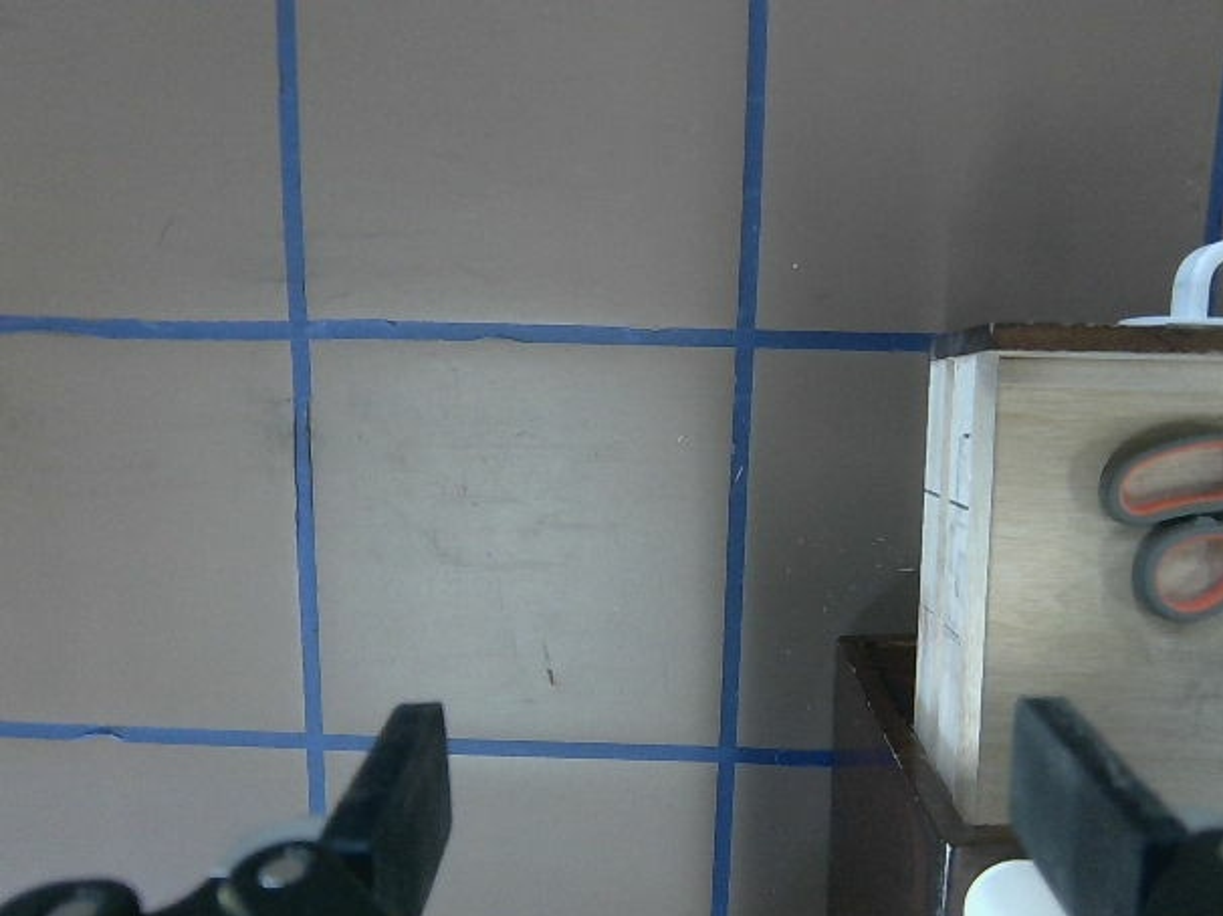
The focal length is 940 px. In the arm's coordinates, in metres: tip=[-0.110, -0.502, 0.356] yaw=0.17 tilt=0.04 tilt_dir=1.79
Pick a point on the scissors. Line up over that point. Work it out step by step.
Scissors: at (1213, 493)
Going straight down, the gripper lands at: (700, 445)
Offset right in the image ≈ 0.211 m
Offset up in the image ≈ -0.009 m
Image right, in the arm's axes = (cos(yaw), sin(yaw)) = (cos(0.17), sin(0.17)) = (0.986, 0.169)
Image up, in the arm's axes = (-sin(yaw), cos(yaw)) = (-0.169, 0.986)
Move = offset right · image right + offset up · image up = 0.211 · (0.986, 0.169) + (-0.009) · (-0.169, 0.986) = (0.210, 0.027) m
Goal = tip + move = (-0.110, -0.502) + (0.210, 0.027) = (0.100, -0.475) m
Distance to move = √(0.210² + 0.027²) = 0.212 m
Lined up before moving (within 0.02 m)? 0.212 ≥ 0.02, so no
